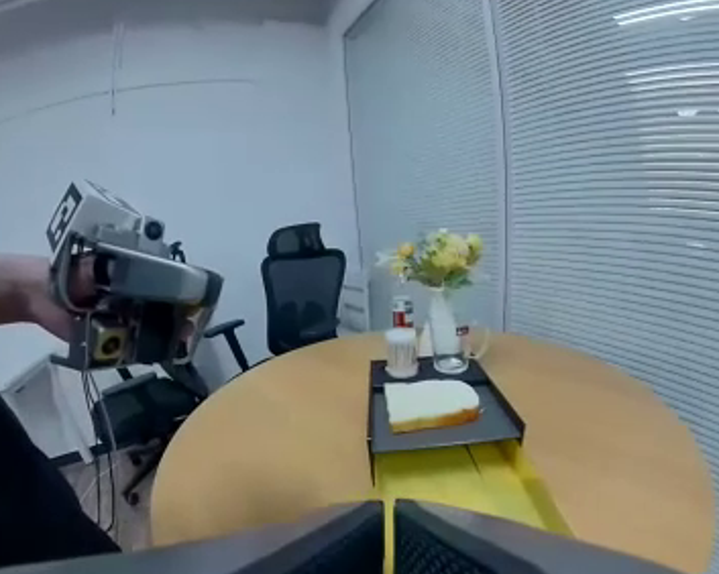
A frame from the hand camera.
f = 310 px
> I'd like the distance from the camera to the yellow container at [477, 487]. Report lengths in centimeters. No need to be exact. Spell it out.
Thirty-two centimetres.
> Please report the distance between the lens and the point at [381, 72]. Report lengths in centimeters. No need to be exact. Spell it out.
One hundred fifty-five centimetres.
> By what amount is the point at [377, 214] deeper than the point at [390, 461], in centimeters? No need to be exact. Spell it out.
One hundred thirty-nine centimetres.
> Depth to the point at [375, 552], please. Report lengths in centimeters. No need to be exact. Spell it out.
Eight centimetres.
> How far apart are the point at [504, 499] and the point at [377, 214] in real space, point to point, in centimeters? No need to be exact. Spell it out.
One hundred sixty-three centimetres.
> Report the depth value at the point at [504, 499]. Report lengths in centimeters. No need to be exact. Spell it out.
Twenty-nine centimetres.
